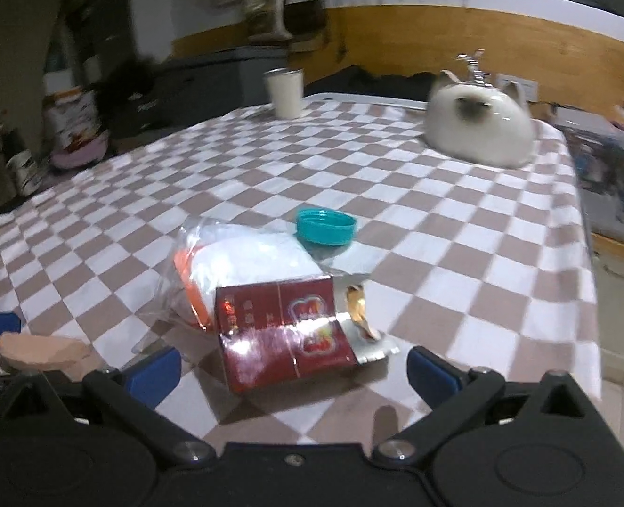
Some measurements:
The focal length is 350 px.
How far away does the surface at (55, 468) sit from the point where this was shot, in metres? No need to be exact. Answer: Maybe 0.04 m.
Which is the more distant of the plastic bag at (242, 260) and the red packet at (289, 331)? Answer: The plastic bag is the farther one.
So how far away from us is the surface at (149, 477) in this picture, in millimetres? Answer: The camera is 44 mm from the surface at (149, 477).
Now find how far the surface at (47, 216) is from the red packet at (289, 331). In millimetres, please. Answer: The distance is about 427 mm.
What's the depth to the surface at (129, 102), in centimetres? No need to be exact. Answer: 165 cm from the camera.
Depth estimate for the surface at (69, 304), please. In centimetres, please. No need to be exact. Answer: 23 cm.
